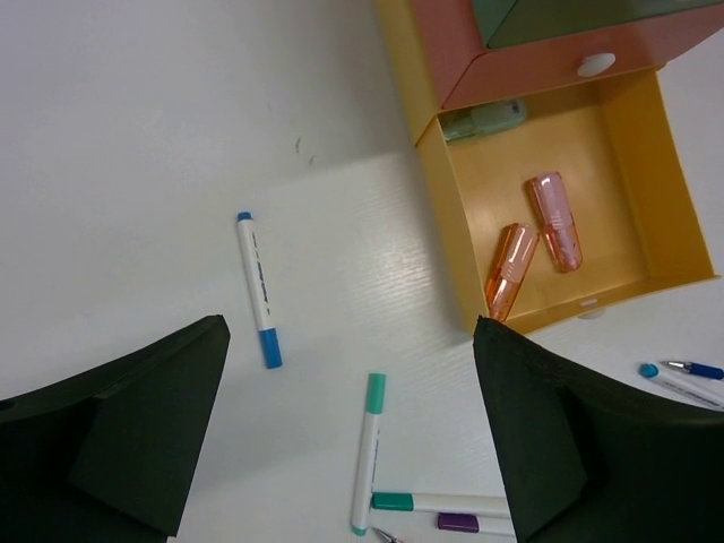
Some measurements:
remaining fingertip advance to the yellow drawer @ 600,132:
262 mm
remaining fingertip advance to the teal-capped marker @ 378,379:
77 mm
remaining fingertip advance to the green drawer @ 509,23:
133 mm
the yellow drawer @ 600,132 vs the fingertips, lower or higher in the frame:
higher
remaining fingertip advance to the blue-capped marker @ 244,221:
170 mm
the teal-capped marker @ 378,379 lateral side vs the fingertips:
right
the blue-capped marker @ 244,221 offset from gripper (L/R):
86 mm to the left
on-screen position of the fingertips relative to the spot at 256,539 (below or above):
above
